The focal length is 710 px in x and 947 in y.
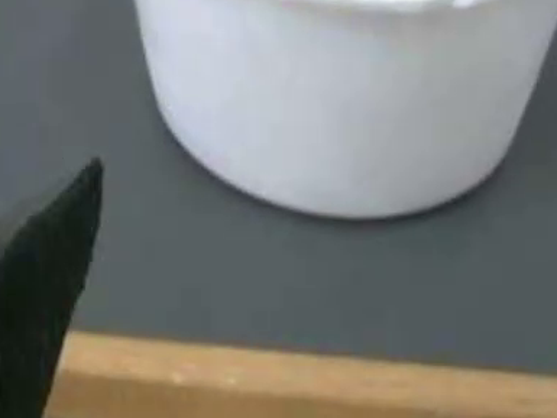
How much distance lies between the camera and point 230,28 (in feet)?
0.835

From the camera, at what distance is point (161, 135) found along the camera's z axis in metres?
0.336

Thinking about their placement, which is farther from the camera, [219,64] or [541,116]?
[541,116]

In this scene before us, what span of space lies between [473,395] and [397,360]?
1.14 inches

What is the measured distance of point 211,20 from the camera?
0.846 feet

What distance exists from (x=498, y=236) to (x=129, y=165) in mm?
166

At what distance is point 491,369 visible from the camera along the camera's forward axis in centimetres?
25.8

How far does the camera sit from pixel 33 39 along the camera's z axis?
384 millimetres

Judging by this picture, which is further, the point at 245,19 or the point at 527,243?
the point at 527,243

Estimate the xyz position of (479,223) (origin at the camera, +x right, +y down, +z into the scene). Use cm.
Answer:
(8.9, 0.5, 30.8)

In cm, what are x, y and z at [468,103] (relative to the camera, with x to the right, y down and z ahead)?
(7.5, -3.1, 27.3)

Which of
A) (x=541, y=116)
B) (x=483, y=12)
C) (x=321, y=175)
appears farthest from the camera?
(x=541, y=116)

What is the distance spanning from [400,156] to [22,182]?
0.531 ft

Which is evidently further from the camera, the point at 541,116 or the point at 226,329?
the point at 541,116

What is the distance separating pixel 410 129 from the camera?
0.887 ft

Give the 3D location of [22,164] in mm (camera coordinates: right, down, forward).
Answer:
(-113, -15, 318)

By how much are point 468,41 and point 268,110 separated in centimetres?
7.7

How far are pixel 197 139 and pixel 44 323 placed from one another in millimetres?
199

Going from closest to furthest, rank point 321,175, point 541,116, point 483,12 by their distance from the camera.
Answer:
1. point 483,12
2. point 321,175
3. point 541,116

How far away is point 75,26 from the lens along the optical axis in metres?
0.395

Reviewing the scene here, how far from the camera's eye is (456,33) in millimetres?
248

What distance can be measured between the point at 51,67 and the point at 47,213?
0.905ft

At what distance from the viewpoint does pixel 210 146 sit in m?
0.300
